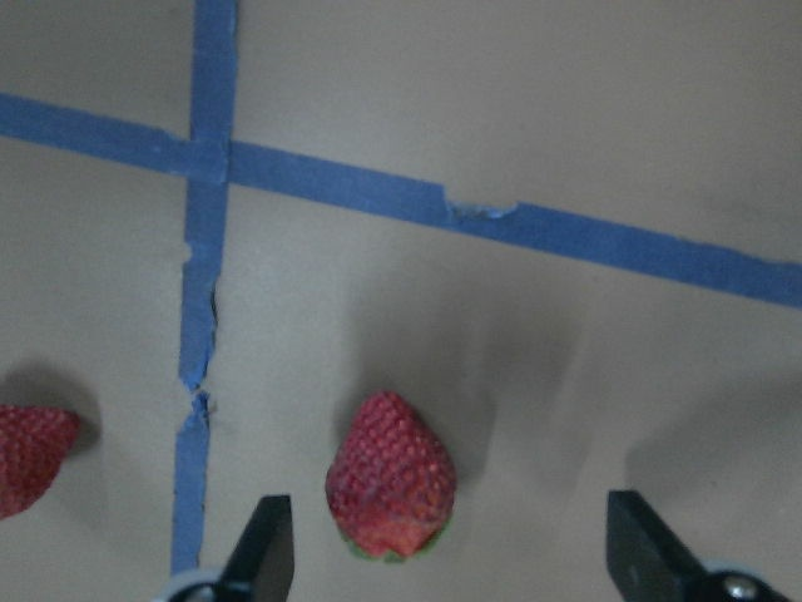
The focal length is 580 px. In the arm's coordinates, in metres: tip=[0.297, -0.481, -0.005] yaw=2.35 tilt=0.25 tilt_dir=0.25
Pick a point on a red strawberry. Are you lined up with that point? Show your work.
Red strawberry: pixel (391, 479)
Going straight down, the gripper lands at: (447, 507)
Gap right in the picture ~ -0.011 m
Gap up in the picture ~ 0.027 m
Picture right, in the arm's axes = (cos(yaw), sin(yaw)) = (cos(2.35), sin(2.35)) = (-0.703, 0.711)
Picture up, in the arm's axes = (-sin(yaw), cos(yaw)) = (-0.711, -0.703)
Move = gap right * picture right + gap up * picture up = -0.011 * (-0.703, 0.711) + 0.027 * (-0.711, -0.703) = (-0.011, -0.027) m
New position = tip + move = (0.297, -0.481) + (-0.011, -0.027) = (0.286, -0.508) m
Distance to move = sqrt((-0.011)**2 + (-0.027)**2) = 0.029 m
Lined up (within 0.02 m)? 0.029 >= 0.02, so no
